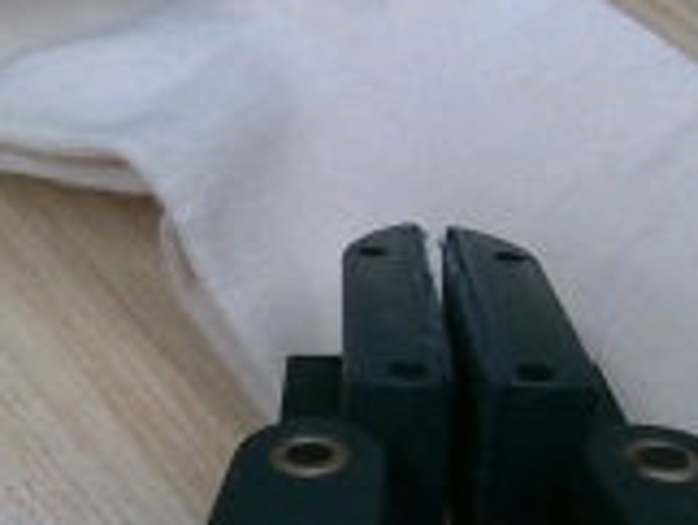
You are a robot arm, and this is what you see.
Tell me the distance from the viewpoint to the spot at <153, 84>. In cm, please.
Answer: 11.8 centimeters.
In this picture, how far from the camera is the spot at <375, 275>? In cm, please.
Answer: 8.7 centimeters.
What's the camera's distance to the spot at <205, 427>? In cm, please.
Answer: 11.1 centimeters.
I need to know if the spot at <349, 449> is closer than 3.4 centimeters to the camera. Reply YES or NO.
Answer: NO.
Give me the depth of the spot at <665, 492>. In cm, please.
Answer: 6.4 centimeters.
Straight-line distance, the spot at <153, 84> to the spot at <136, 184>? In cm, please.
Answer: 1.3 centimeters.
